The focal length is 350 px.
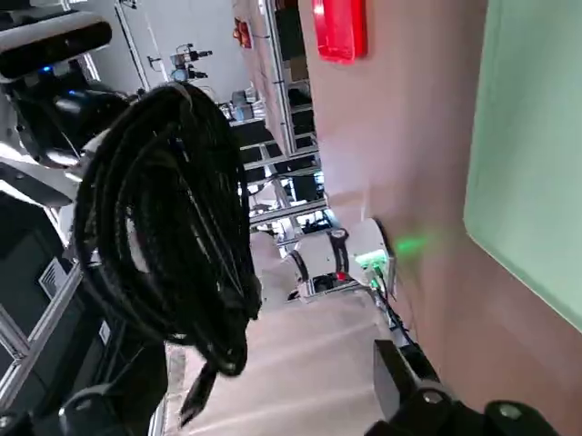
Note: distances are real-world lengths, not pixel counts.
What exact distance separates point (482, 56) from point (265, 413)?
1496 millimetres

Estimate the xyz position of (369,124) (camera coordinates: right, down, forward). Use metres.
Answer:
(0.198, -0.243, 0.900)

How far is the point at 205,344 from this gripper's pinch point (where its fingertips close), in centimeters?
5.8

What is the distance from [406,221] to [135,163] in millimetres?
717

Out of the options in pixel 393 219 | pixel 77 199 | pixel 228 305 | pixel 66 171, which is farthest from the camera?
pixel 393 219

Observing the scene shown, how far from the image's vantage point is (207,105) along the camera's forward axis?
21.9 cm

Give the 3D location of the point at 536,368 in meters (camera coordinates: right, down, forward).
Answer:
(0.341, 0.209, 0.489)

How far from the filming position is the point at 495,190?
478 mm

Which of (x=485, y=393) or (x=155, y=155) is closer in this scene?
(x=155, y=155)

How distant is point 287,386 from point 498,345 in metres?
1.20

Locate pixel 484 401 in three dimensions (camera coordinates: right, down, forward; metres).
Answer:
(0.358, 0.339, 0.651)

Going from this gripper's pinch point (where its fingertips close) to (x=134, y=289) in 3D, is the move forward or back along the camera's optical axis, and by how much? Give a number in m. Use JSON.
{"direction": "forward", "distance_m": 0.027}

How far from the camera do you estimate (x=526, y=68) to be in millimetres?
382

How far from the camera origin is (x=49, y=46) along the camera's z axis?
0.25 metres

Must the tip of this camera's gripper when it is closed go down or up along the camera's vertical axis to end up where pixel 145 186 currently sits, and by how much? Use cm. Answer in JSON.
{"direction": "up", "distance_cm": 7.2}

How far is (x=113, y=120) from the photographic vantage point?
0.26m

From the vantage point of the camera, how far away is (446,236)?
64.8 cm

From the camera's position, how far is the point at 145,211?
0.18 meters

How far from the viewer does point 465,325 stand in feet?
2.16

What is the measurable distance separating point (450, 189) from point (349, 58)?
47.6 centimetres

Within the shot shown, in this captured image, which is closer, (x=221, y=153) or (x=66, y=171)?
(x=221, y=153)

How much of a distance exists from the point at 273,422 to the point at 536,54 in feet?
4.95

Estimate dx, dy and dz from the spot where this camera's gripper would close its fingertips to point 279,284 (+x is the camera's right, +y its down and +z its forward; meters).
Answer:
(-0.024, 0.117, 0.773)

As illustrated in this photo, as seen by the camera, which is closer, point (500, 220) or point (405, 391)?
point (405, 391)

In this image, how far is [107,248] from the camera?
17.8 cm

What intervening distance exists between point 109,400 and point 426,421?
8.9cm

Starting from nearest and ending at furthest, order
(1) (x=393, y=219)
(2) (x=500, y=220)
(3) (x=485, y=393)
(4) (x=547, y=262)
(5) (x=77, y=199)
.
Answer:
1. (5) (x=77, y=199)
2. (4) (x=547, y=262)
3. (2) (x=500, y=220)
4. (3) (x=485, y=393)
5. (1) (x=393, y=219)
